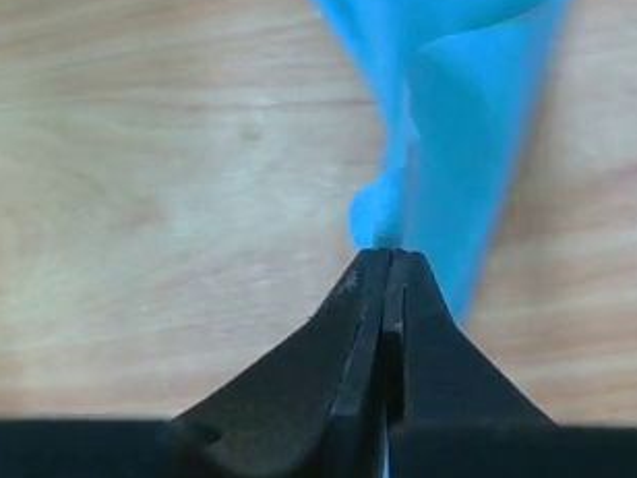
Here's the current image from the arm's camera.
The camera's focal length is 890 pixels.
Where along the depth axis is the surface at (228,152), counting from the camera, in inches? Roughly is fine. 8
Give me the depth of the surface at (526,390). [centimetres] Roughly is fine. 21
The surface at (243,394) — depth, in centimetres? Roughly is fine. 9
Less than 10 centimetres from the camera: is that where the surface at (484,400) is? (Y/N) Y.
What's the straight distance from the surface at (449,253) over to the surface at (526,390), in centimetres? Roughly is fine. 4
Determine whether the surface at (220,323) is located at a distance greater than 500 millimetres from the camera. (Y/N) N.
